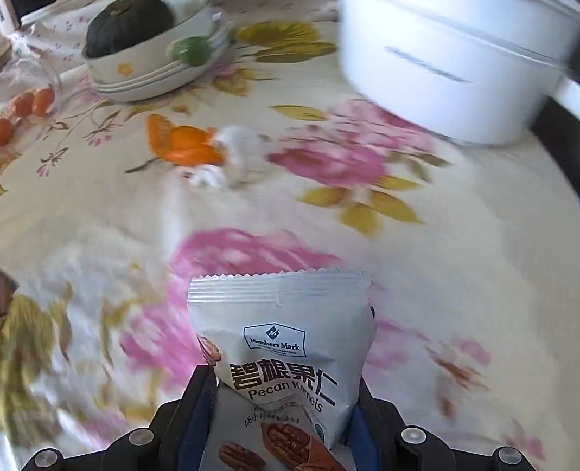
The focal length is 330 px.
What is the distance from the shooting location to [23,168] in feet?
0.958

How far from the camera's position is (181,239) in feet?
0.750

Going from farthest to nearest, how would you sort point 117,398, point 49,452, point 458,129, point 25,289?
point 458,129 → point 25,289 → point 117,398 → point 49,452

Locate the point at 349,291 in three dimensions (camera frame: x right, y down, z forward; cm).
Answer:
(1.7, 1.6, 9.3)

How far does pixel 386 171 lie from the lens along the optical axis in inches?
10.20

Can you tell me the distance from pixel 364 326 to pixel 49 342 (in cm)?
22.9

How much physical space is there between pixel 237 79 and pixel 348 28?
12.9cm

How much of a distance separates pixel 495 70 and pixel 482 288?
6.51 inches

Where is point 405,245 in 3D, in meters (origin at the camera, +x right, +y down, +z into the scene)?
(0.080, 0.005, 0.223)

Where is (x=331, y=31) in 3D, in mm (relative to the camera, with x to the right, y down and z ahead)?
(58, -281, 392)

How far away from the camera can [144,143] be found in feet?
0.947

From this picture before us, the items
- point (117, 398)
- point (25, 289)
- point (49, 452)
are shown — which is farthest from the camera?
point (25, 289)

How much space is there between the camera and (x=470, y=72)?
0.207m

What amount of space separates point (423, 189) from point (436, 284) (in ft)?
0.266

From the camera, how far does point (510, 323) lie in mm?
190

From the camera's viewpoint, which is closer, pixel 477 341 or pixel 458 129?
pixel 477 341

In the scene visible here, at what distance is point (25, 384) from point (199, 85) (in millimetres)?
329

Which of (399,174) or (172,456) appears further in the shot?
(399,174)

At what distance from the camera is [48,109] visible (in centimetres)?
32.2

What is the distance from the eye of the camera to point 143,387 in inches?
6.98

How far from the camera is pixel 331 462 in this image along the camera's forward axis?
0.272 feet

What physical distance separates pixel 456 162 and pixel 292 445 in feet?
0.877

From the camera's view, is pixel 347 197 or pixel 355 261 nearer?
pixel 355 261
